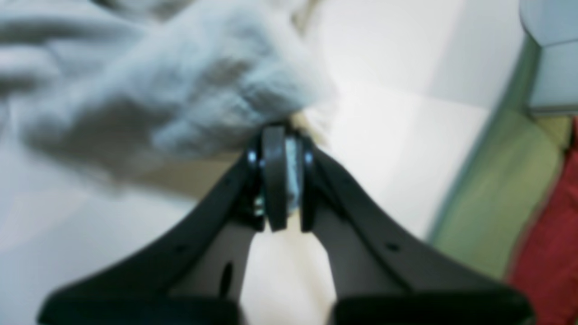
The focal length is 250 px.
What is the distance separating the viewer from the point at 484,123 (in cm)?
30.0

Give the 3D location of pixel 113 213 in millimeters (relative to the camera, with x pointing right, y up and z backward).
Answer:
(-118, -34, -165)

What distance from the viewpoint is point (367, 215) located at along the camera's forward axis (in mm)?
68

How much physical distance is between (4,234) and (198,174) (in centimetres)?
11.6

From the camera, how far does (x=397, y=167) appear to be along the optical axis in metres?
0.257

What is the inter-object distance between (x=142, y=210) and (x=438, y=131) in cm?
29.3

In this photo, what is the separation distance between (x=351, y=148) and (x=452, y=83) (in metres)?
0.148

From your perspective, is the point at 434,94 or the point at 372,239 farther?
the point at 434,94

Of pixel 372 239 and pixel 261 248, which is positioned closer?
pixel 372 239

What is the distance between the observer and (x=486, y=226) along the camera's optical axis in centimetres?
32.0

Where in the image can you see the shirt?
[171,103]

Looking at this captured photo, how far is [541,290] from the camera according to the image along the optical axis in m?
0.398

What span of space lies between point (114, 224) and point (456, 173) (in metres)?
0.340

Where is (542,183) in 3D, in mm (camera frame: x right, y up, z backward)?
(373, -31, -359)

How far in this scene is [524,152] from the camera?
0.333 m

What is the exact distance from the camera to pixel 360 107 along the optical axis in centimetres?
23.1

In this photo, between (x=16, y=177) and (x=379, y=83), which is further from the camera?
(x=379, y=83)

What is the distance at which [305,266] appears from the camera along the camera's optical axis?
0.755ft
